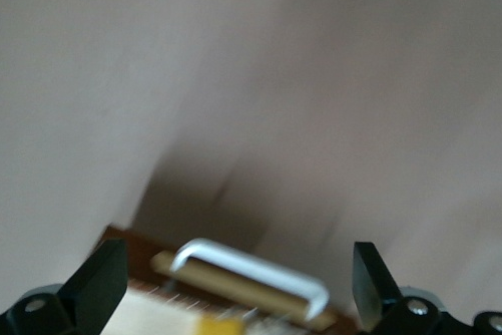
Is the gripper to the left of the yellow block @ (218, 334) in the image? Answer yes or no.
No.

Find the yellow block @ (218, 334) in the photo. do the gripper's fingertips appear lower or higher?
Higher.

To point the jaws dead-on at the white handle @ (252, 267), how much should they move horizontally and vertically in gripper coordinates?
Left by 0.2 in, then down by 5.0 in.

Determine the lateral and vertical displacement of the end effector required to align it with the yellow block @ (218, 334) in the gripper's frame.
Left by 1.6 in, then down by 8.4 in.

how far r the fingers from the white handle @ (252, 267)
Roughly 9.9 in.

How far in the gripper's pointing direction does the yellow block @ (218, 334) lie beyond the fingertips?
Approximately 9.2 in.

